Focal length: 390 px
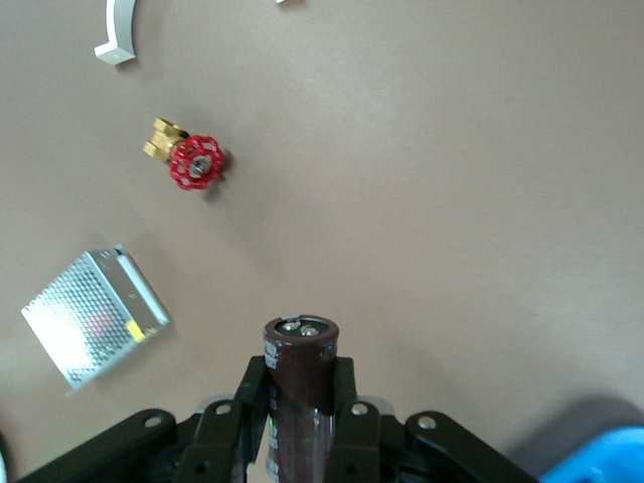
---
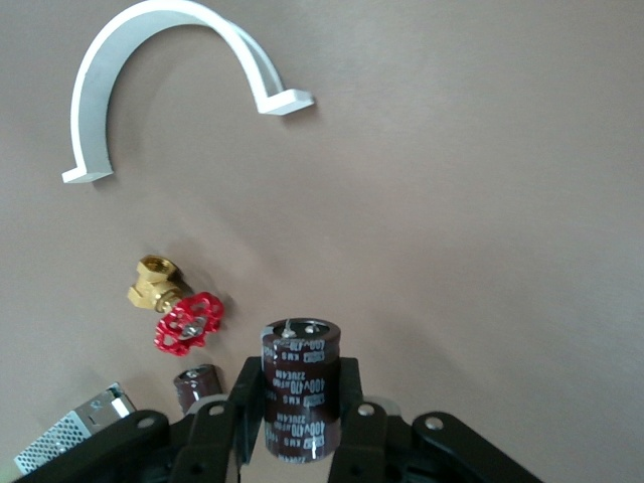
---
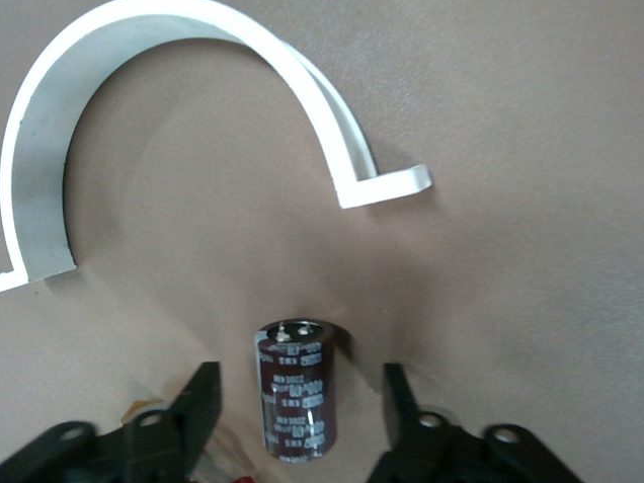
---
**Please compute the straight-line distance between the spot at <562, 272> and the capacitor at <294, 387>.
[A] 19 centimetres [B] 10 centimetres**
B

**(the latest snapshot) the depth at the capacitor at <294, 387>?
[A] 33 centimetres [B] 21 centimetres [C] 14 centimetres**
C

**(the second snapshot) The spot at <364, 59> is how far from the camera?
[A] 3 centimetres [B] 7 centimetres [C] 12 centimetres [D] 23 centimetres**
D

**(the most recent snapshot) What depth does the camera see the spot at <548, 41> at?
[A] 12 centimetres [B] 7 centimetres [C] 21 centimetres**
A

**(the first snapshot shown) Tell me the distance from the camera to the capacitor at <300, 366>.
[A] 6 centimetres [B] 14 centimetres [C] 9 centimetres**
B

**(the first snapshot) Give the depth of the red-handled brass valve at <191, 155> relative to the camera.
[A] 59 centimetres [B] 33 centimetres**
B

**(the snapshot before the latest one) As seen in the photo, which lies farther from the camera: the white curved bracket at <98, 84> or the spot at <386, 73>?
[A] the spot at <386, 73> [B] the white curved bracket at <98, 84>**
B

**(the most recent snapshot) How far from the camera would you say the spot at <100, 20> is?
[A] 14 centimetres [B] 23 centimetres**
A

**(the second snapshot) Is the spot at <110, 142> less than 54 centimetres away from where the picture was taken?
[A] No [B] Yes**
B

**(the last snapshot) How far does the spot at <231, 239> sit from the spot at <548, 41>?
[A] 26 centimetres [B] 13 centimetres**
B

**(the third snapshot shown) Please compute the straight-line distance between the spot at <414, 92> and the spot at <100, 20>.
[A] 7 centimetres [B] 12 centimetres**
B

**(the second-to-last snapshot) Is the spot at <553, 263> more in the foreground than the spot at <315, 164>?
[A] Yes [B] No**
A

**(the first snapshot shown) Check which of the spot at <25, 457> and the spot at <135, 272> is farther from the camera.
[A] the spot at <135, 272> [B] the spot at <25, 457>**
B

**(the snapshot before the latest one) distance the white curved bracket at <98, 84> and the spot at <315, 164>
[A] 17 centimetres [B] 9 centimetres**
A

